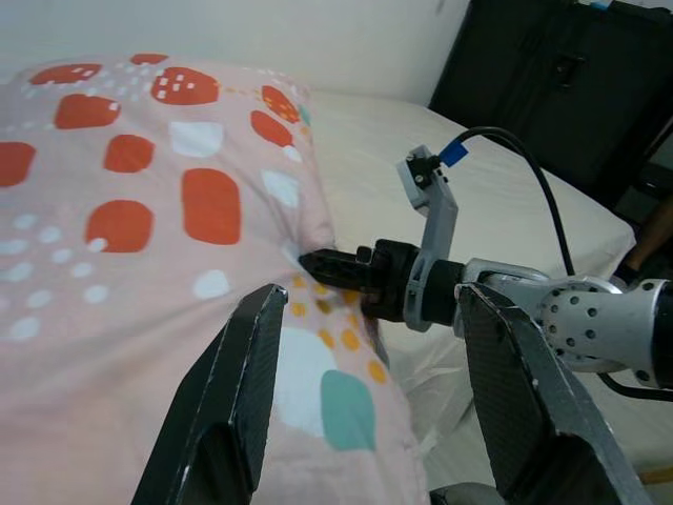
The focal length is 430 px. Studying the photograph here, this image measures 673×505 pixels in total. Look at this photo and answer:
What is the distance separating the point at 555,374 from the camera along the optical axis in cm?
7.5

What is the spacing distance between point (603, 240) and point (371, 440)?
0.861 metres

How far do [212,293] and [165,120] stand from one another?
20.5 cm

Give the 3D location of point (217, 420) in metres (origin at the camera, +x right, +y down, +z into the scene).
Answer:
(-0.019, 0.027, 0.068)

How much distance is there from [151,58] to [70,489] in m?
0.458

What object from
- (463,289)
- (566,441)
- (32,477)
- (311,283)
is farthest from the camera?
(311,283)

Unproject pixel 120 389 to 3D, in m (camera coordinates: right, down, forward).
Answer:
(-0.109, 0.068, 0.213)

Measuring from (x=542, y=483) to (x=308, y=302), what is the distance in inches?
8.88

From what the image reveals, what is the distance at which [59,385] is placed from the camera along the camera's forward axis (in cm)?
20.7

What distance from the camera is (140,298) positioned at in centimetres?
24.8

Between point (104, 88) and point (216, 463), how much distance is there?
0.435m

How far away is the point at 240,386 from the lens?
74 mm

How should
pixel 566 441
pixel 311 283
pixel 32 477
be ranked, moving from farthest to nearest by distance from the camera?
pixel 311 283 > pixel 32 477 > pixel 566 441

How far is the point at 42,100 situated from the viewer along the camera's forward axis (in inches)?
14.69

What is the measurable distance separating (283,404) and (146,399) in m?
0.069

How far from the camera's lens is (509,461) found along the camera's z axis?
7.7 cm

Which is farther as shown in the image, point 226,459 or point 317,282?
point 317,282

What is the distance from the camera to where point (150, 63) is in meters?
0.476

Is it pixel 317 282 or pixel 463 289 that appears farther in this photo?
pixel 317 282

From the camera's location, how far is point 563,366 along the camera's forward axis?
3.00 inches

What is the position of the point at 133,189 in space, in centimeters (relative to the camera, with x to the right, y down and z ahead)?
(-14.8, -4.4, 30.9)

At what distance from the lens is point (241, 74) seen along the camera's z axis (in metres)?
0.521

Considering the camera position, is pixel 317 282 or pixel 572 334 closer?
pixel 572 334
